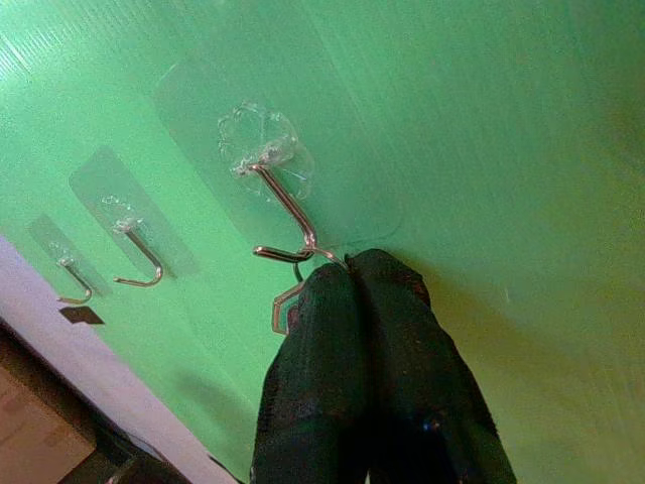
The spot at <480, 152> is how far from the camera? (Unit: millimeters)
Roughly 67 millimeters.
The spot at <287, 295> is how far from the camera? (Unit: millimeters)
Roughly 116 millimeters.
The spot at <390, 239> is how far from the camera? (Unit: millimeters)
Roughly 90 millimeters.
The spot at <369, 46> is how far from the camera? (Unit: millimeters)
Roughly 66 millimeters.
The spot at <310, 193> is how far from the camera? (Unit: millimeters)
Roughly 94 millimeters.
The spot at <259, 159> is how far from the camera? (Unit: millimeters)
Roughly 96 millimeters.
